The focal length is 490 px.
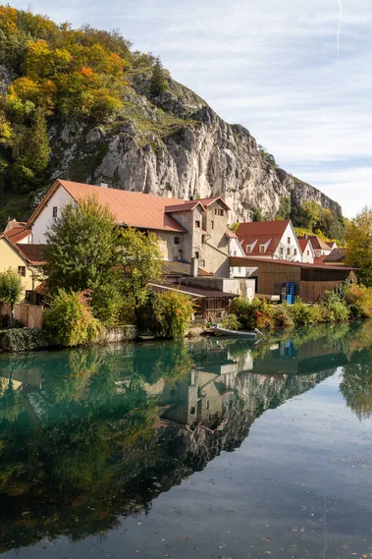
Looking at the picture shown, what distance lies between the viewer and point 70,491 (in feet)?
37.8

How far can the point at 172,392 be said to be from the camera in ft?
69.9

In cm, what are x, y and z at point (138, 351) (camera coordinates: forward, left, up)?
(2960, 284, -432)

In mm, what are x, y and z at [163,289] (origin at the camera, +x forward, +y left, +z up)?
(35450, 1630, -707)

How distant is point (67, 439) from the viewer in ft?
50.3

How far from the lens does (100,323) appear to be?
29681 millimetres

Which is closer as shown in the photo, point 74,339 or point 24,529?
point 24,529

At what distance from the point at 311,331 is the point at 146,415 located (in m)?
25.5

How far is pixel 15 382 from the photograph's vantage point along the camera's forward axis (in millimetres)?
21984

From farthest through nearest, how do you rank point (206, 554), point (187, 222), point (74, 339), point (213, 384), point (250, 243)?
point (250, 243)
point (187, 222)
point (74, 339)
point (213, 384)
point (206, 554)

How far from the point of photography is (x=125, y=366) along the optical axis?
25.7 meters

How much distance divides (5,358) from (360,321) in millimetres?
35038

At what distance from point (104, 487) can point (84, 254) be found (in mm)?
20405

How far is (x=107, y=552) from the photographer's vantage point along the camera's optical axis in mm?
9096

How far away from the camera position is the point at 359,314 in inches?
1989

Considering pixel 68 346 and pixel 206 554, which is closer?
pixel 206 554

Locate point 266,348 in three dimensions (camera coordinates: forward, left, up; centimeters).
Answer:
(3256, -534, -456)

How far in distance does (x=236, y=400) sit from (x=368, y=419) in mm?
5154

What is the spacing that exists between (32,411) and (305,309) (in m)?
29.6

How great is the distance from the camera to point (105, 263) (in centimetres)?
3185

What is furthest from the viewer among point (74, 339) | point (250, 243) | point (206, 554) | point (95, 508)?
point (250, 243)

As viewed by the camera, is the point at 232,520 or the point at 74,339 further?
the point at 74,339

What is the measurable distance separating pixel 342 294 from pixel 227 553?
146ft
